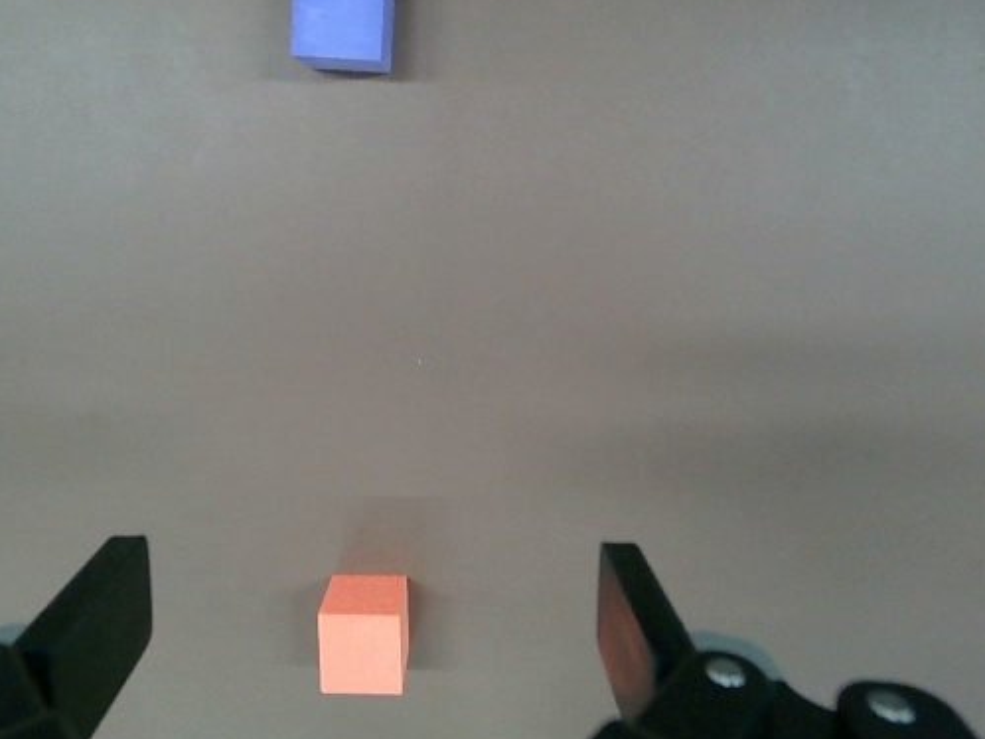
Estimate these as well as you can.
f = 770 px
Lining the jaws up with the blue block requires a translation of 4cm to the left and 20cm up.
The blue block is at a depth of 49cm.
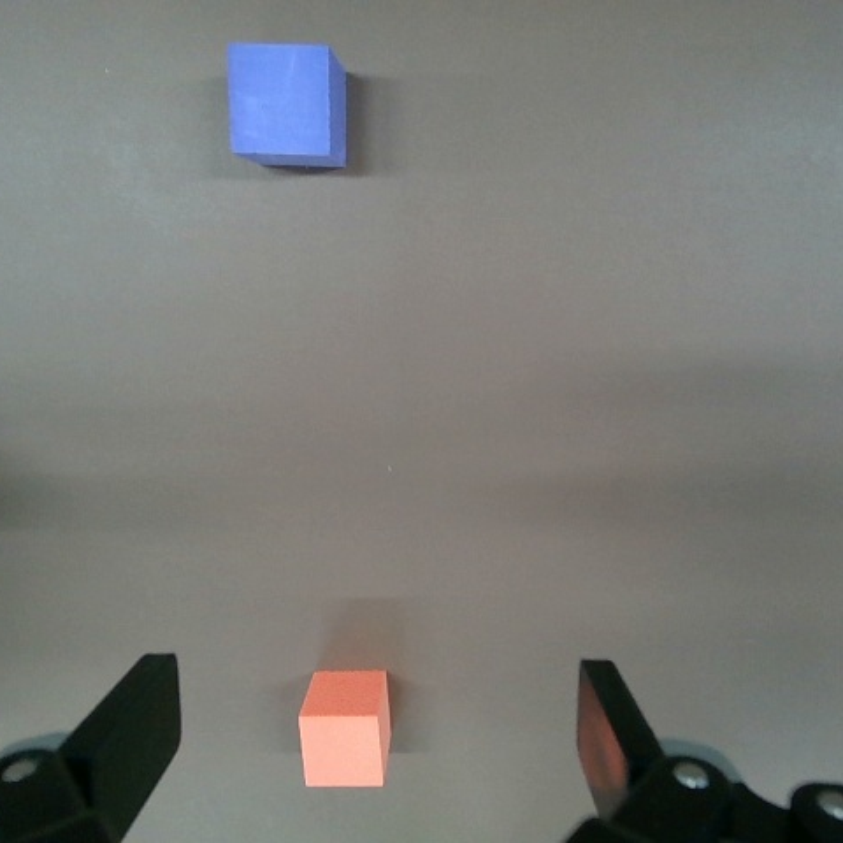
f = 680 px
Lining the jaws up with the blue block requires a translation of 7cm to the left and 23cm up.
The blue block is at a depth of 39cm.
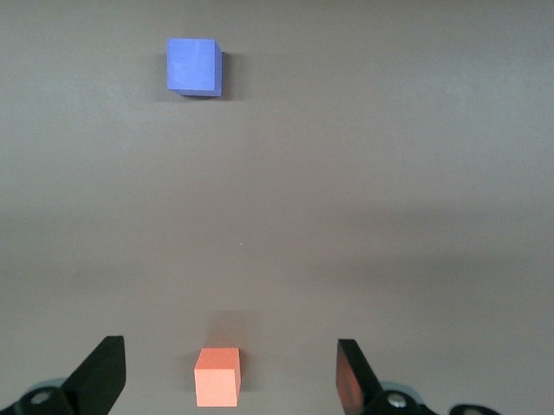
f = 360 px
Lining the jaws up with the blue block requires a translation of 6cm to the left and 22cm up.
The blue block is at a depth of 44cm.
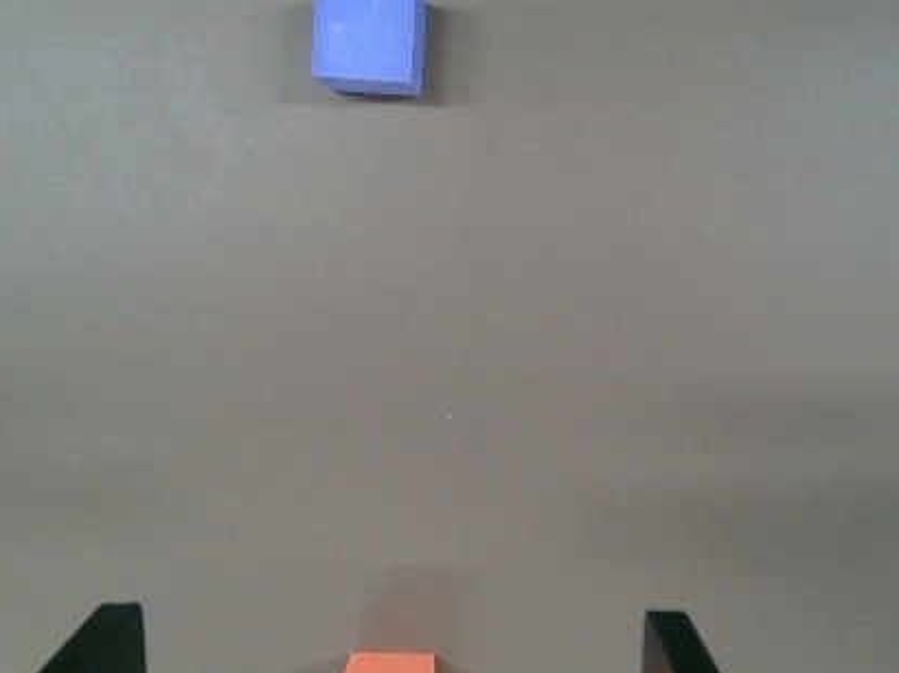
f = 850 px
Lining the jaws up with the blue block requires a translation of 4cm to the left and 20cm up.
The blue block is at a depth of 49cm.
